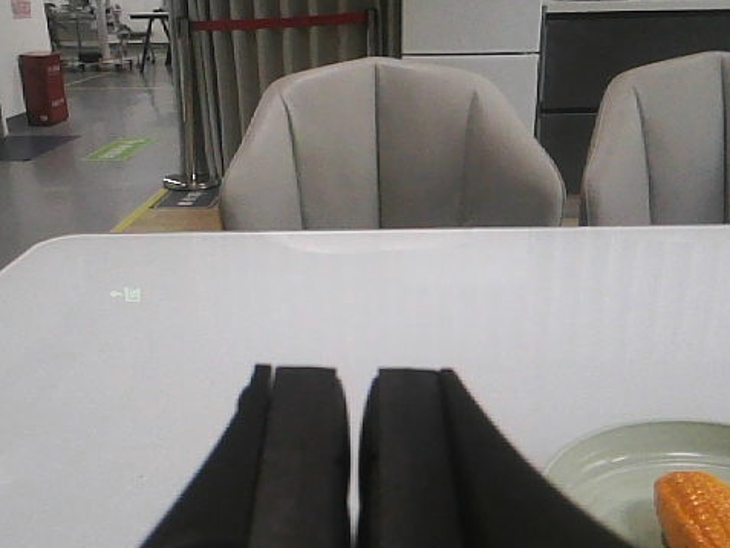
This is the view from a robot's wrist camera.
Distance of point (556, 230) from the lens? Answer: 870 mm
Give me the depth of point (286, 172). Answer: 1079 mm
Distance from camera to point (3, 437): does it exceed 900 mm? Reply YES or NO. Answer: NO
Camera-to-point (654, 130) range? Answer: 1121 mm
